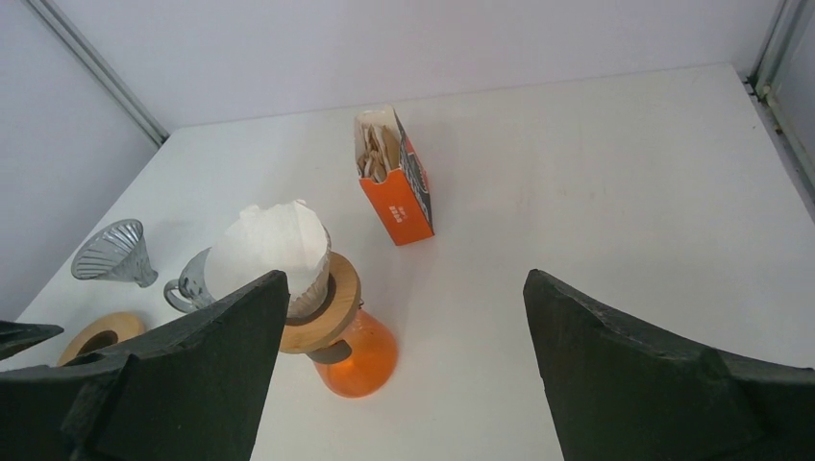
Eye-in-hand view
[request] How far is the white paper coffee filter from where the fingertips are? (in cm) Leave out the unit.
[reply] 21.3
